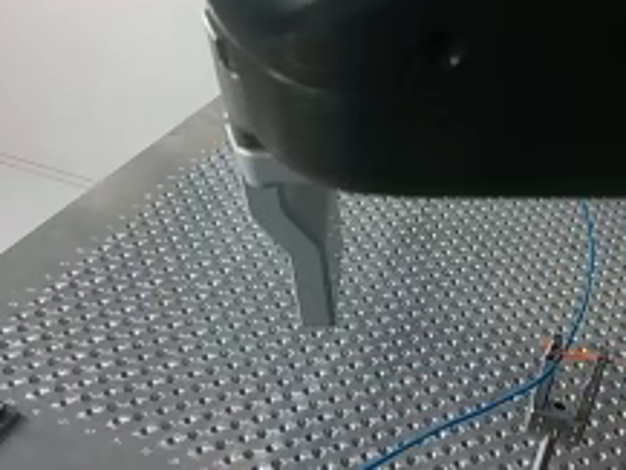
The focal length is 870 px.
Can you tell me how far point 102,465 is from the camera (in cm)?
56.6

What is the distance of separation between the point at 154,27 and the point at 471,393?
133.5 cm

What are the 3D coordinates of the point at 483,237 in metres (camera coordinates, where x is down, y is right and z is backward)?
(0.002, 0.160, -0.815)

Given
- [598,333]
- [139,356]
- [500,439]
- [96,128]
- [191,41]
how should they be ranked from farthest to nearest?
[96,128] → [191,41] → [598,333] → [139,356] → [500,439]

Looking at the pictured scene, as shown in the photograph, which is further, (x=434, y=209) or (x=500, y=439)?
(x=434, y=209)

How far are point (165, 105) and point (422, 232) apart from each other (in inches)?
46.08

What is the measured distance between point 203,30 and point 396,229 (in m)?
1.043

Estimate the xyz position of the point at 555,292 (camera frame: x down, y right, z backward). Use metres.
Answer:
(0.050, 0.212, -0.749)

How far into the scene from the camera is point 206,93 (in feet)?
5.964

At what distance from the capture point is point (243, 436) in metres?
0.592

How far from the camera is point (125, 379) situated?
632 mm

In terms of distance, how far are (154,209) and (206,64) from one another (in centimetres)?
101.7

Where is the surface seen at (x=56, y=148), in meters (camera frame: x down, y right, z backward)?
(-0.192, -0.569, -2.072)

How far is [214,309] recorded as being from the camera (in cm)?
70.0

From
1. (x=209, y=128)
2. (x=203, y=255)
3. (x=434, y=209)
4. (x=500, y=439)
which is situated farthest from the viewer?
(x=209, y=128)

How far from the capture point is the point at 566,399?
44.8 cm

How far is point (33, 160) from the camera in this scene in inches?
83.40

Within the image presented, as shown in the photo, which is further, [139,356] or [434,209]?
[434,209]

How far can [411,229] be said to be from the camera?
2.686ft

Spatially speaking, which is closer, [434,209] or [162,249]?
[162,249]

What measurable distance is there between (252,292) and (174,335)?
0.079 m

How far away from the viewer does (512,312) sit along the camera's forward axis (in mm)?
722

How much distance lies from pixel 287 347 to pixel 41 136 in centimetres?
154.7
